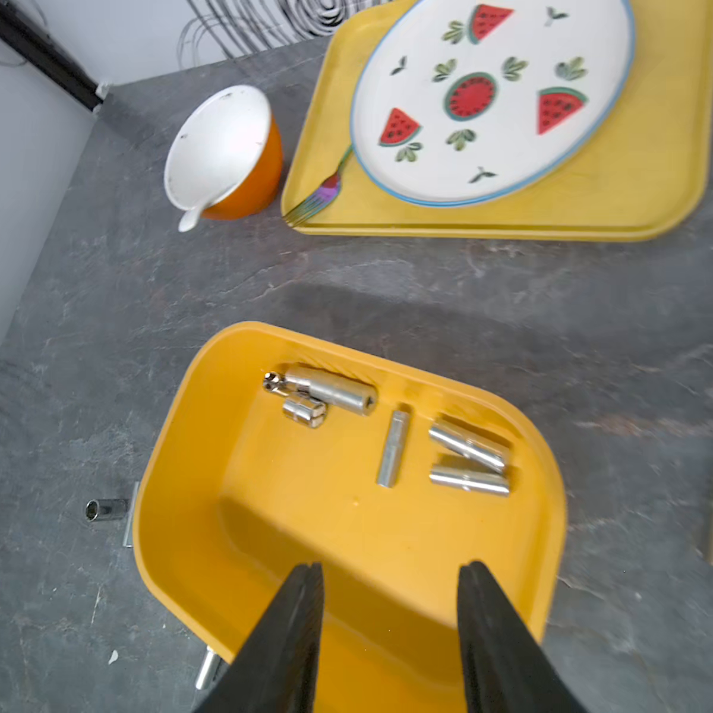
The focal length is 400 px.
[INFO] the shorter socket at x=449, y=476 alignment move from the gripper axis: Right 35 mm, down 78 mm
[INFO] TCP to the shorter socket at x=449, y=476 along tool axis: 120 mm
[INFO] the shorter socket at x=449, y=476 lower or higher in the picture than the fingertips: Higher
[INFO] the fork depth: 349 mm
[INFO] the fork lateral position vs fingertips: Left 60 mm
